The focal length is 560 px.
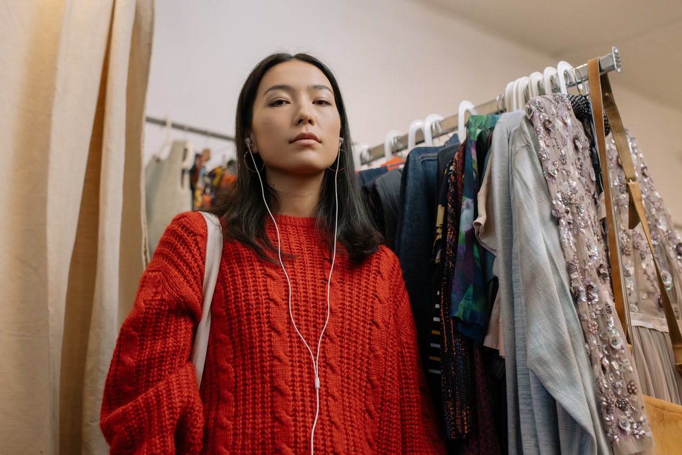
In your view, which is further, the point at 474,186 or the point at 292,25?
the point at 292,25

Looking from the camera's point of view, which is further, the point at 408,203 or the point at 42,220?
the point at 408,203

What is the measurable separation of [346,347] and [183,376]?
0.30 metres

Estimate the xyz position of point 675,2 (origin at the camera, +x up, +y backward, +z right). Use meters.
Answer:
(1.16, -2.90, 1.73)

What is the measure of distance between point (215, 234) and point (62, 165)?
37cm

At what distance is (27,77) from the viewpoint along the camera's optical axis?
119 centimetres

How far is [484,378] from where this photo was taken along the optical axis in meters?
1.09

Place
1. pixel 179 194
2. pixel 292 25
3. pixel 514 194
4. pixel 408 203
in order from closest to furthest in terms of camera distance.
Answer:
pixel 514 194, pixel 408 203, pixel 179 194, pixel 292 25

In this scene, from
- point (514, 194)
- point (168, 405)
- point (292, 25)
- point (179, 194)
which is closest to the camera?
point (168, 405)

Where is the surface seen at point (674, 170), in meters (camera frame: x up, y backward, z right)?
(0.40, -3.96, 2.36)

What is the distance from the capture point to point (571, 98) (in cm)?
125

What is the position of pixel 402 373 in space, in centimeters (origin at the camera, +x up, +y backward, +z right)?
(-29, -113, 12)

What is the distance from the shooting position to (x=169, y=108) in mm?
2234

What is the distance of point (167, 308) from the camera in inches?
37.8

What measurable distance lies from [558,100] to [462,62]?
203 centimetres

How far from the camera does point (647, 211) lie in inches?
52.2

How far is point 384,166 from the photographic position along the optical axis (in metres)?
1.64

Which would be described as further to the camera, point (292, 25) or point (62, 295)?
point (292, 25)

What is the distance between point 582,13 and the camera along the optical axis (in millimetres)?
3016

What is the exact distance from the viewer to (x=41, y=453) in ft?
3.45

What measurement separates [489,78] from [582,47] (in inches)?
27.6

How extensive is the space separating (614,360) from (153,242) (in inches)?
57.0

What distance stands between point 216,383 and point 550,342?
584 mm
